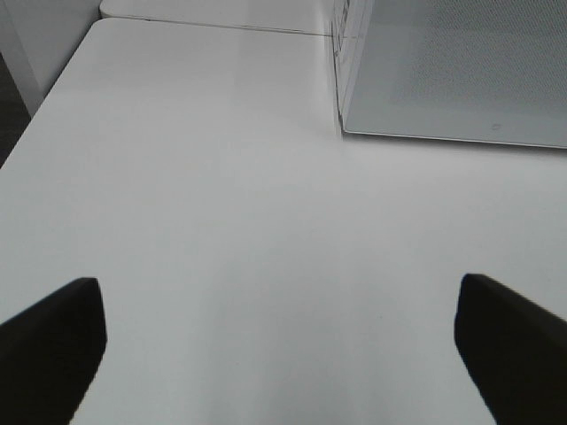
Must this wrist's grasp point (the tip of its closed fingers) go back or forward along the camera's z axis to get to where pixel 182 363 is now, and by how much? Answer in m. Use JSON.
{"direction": "forward", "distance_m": 0.219}

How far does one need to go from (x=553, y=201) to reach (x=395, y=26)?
0.847ft

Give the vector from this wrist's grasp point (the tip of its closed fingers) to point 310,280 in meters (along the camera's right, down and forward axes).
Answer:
(0.026, 0.048, 0.277)

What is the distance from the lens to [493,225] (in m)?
0.454

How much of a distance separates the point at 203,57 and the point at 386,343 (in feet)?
1.536

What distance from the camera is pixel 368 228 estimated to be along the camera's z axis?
442mm

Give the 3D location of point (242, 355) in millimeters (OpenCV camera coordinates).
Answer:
(-31, 128, 347)

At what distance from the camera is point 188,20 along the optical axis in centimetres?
70.4

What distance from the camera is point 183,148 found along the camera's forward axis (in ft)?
1.664

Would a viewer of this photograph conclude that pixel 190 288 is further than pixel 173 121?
No

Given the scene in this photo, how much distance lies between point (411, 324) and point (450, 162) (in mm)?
220

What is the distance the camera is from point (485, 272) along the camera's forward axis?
415mm

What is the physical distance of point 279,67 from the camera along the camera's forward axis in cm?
62.9

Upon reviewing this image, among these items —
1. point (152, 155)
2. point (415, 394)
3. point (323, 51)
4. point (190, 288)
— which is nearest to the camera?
point (415, 394)

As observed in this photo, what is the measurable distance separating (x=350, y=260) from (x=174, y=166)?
0.218 meters

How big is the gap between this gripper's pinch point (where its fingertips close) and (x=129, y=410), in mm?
254

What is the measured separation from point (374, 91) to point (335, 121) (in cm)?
8.5

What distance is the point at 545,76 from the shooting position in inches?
18.25

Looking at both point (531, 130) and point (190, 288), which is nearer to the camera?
point (190, 288)

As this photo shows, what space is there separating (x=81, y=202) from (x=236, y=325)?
0.209 meters

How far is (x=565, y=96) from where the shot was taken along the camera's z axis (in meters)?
0.480

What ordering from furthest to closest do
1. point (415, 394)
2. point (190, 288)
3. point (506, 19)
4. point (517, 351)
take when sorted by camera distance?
point (506, 19), point (190, 288), point (415, 394), point (517, 351)

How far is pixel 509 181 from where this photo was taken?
0.497m

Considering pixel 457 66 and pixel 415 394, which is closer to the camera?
pixel 415 394

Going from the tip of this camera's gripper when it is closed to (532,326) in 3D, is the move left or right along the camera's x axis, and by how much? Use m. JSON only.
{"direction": "right", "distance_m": 0.052}

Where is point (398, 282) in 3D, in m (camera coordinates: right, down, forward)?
(0.107, 0.082, 0.402)

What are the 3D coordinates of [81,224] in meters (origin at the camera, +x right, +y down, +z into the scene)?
(-0.194, 0.030, 0.425)
